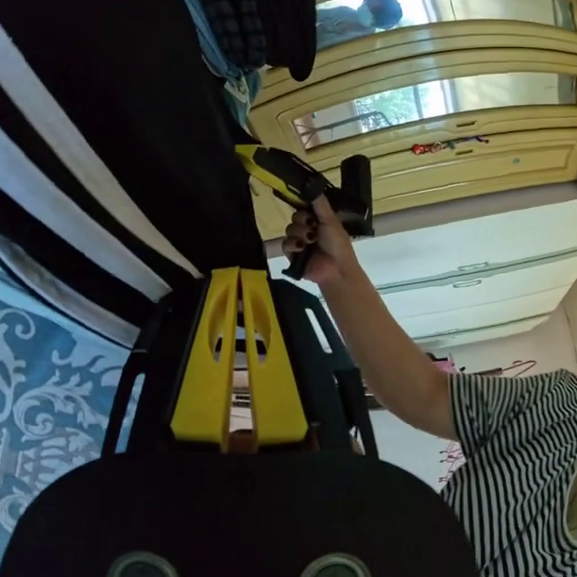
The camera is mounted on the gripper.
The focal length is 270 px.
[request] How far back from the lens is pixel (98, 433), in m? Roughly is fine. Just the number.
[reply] 0.22
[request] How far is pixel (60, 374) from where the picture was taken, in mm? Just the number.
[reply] 199
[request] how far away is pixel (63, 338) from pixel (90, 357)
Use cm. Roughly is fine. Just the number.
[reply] 4
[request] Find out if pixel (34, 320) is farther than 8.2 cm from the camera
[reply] Yes
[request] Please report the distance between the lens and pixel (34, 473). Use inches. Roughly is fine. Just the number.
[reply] 6
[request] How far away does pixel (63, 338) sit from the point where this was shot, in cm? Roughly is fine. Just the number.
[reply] 21
